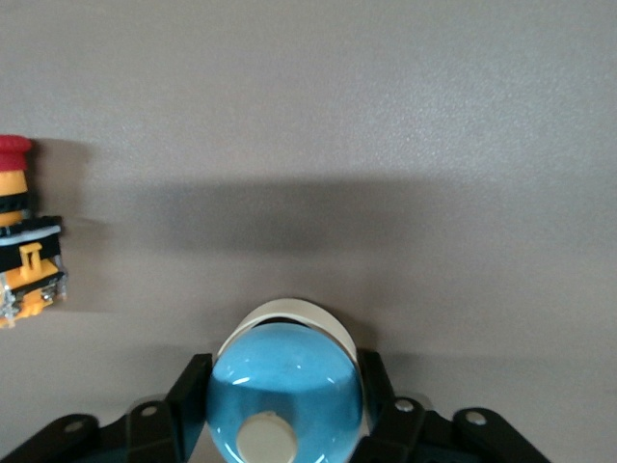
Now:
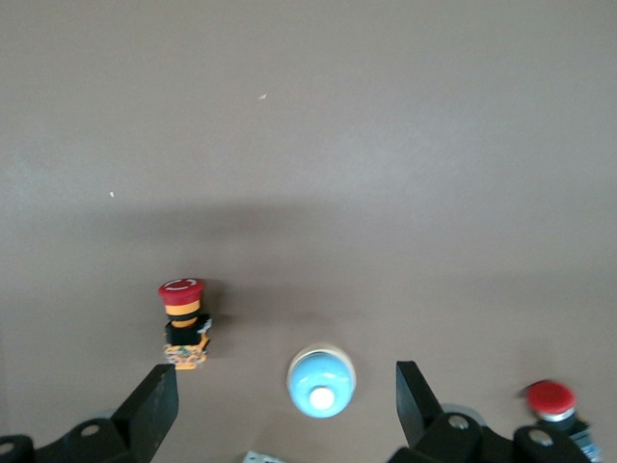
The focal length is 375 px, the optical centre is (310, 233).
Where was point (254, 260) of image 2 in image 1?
[144, 95]
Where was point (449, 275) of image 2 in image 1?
out of view
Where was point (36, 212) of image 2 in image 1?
out of view
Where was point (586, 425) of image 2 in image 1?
out of view
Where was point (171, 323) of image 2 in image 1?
out of view
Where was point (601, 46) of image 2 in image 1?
out of view
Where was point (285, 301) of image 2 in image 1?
[214, 194]
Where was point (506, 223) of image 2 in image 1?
out of view
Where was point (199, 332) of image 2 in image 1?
[2, 245]
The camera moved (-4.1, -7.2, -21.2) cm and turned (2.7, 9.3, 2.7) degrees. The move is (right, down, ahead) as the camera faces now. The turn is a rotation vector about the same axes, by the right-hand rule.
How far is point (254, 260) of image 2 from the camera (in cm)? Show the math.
In image 1: (144, 95)
Lens distortion: small
Corrected for the turn = (144, 95) rotated by (-2.7, -9.3, -2.7) degrees = (62, 113)
Parallax in x = 62 - 254 = -192 px
Pixels from centre = 62 - 310 = -248 px
Depth = (focal length * move right - pixels from centre * move ahead) / parallax = (375 * (-4.1) - (-248) * (-21.2)) / (-192) = (-1537.5 - 5257.6) / (-192) = -6795.1 / (-192) = 35.4 cm
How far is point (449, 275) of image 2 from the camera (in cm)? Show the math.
In image 1: out of view, so can't triangulate
Depth ~ 35.1 cm
